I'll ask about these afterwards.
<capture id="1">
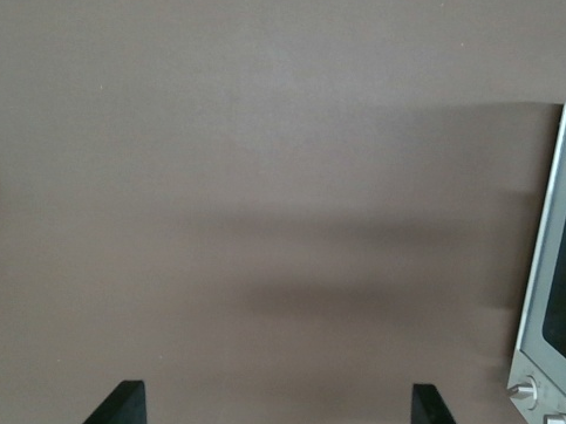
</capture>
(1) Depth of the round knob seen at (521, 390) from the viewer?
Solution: The round knob seen at (521, 390) sits about 47.6 cm away.
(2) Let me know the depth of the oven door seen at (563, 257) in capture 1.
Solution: Its depth is about 45.8 cm.
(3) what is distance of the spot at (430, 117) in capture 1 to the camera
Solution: The depth is 52.4 cm.
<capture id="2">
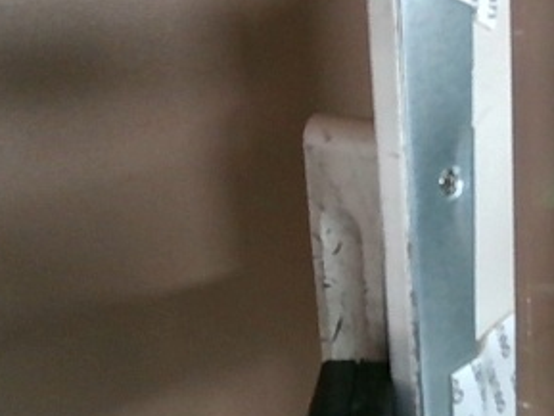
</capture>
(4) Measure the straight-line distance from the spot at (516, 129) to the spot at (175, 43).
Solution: Around 12.7 cm.
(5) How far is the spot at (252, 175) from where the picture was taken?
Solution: 23.9 cm.
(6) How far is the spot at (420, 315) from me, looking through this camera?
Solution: It's 13.6 cm away.
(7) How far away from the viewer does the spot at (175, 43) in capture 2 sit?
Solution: About 22.1 cm from the camera.
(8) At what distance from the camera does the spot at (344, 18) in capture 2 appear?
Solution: Around 23.3 cm.
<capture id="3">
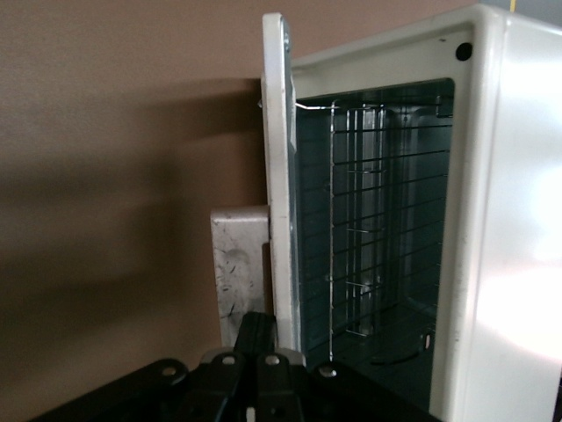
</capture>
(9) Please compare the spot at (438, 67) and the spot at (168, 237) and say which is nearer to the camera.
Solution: The closer one is the spot at (438, 67).
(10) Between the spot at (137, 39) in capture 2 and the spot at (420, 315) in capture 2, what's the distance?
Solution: I'd say 12.5 cm.
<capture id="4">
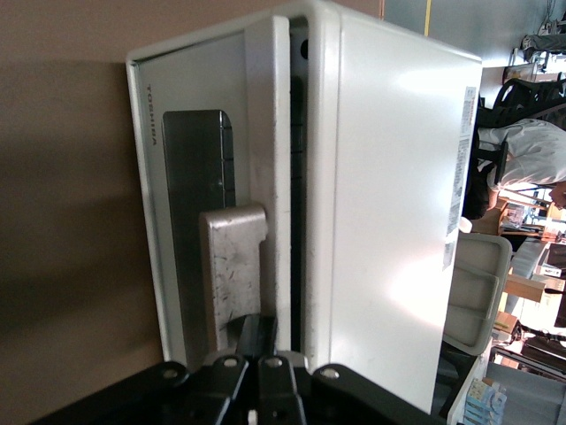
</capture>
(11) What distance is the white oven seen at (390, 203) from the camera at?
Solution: 19.3 cm or so.
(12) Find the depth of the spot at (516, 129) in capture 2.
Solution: It's 26.4 cm away.
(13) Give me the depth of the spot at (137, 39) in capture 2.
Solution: 21.7 cm or so.
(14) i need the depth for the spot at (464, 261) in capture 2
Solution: About 14.1 cm from the camera.
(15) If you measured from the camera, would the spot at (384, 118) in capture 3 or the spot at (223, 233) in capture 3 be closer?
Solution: The closer one is the spot at (223, 233) in capture 3.
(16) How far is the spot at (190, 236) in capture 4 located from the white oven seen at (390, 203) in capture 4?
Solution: About 12.9 cm.
